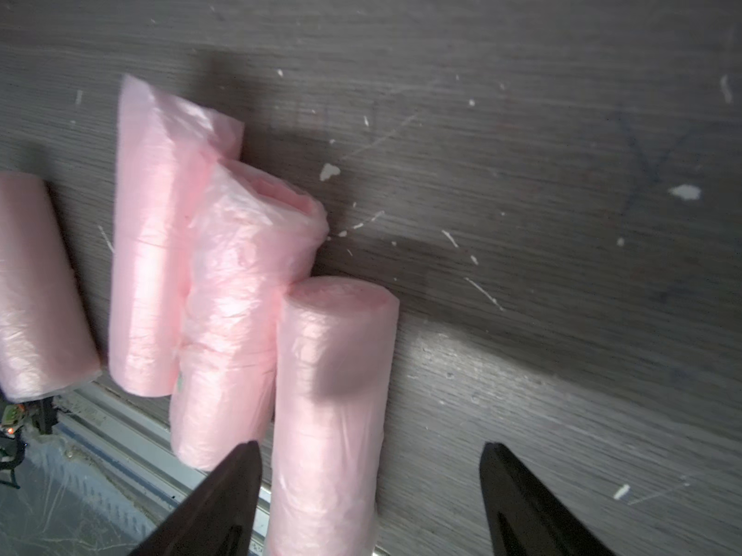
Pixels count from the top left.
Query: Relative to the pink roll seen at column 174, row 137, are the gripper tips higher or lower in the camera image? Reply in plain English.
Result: In the camera image, the gripper tips appear lower than the pink roll seen at column 174, row 137.
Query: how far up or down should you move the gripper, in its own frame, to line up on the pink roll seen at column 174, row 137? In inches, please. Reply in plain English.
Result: The gripper should go 3.1 inches up.
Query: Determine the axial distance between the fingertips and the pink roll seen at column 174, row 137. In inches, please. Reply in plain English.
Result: Roughly 2.8 inches.
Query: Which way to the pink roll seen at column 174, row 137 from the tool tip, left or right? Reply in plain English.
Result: The answer is left.
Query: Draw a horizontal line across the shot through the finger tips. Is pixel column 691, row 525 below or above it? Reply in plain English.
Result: Pixel column 691, row 525 appears below the finger tips in the shot.
